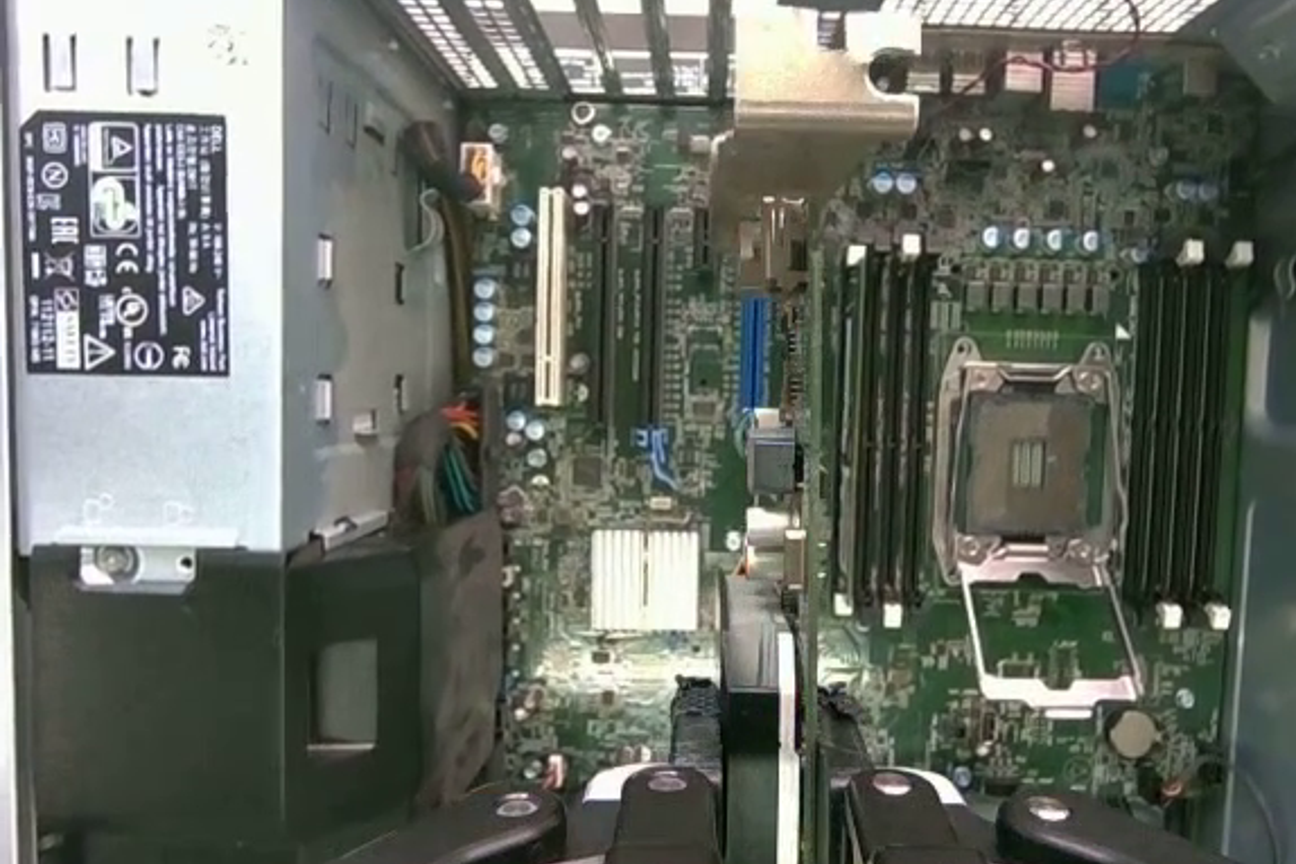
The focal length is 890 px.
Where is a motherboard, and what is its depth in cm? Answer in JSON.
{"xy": [1001, 366], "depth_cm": 36.6}
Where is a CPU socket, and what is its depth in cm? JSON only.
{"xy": [1026, 434], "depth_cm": 36.8}
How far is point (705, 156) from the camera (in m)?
0.36
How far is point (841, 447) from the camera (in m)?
0.37
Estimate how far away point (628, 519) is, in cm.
36.9
